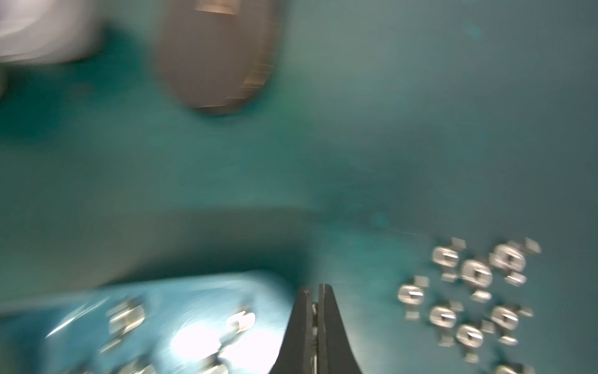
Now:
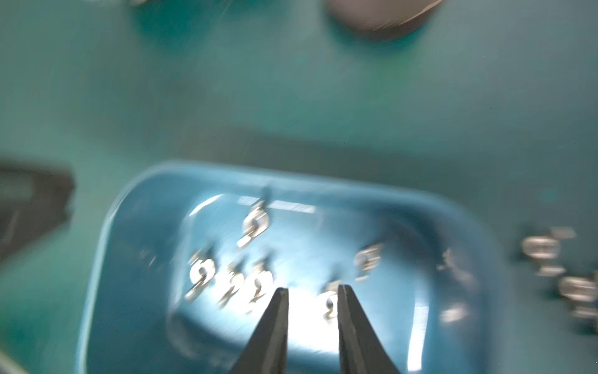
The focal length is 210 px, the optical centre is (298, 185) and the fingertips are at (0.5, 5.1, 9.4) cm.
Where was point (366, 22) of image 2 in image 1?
[204, 105]
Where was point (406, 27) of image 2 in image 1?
[250, 97]
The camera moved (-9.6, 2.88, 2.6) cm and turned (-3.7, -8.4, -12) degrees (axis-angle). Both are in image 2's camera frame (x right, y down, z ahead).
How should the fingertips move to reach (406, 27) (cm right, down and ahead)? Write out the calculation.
In image 1: (250, 97)
Lens distortion: small
Corrected for the turn = (250, 97) rotated by (3.7, 8.4, 12) degrees = (301, 77)
Shift in x = 301 - 406 = -105 px
Pixels from centre = 301 - 298 = 3 px
Depth = (focal length × move right - pixels from centre × move ahead) / shift = (210 × (-9.6) - 3 × 2.6) / (-105) = (-2016 - 7.8) / (-105) = -2023.8 / (-105) = 19.3 cm
Right of the camera ≈ 10.0 cm
Down from the camera ≈ -13.6 cm
From the fingertips = (right, down, depth) - fingertips = (10.0, -13.6, 19.3) - (0.5, 5.1, 9.4) = (9.5, -18.7, 9.9) cm
Is that point where the fingertips would close? no
